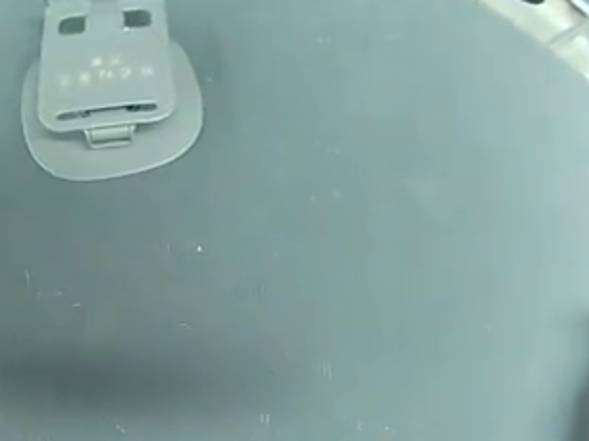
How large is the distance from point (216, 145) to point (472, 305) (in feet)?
0.543

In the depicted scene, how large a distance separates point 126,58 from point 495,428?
28.7 cm

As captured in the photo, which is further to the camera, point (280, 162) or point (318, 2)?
point (318, 2)

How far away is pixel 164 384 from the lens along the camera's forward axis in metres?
0.152

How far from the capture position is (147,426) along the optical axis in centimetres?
14.5

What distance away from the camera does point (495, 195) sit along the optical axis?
248 millimetres

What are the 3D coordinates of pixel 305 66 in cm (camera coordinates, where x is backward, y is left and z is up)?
(-21.7, -1.0, 8.6)

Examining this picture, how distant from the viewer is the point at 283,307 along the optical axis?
17.9cm

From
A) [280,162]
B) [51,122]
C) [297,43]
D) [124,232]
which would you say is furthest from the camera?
[297,43]

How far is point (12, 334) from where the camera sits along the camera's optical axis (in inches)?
5.30

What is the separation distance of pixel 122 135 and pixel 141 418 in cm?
12.4

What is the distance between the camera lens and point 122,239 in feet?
0.528

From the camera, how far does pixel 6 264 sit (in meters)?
0.141

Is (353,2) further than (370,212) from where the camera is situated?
Yes

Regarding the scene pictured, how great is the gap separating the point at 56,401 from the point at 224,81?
0.561ft

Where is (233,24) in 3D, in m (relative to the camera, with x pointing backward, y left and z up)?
(-0.209, 0.027, 0.112)

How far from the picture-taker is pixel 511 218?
0.816 feet
